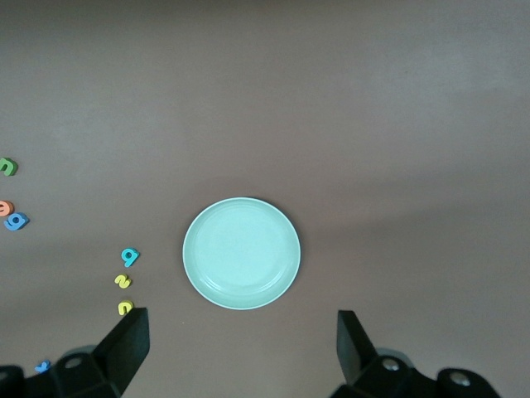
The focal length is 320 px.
<question>What's the distance between the gripper's fingertips and the mint-green plate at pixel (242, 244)? Tell me briefly.</question>
<answer>roughly 397mm</answer>
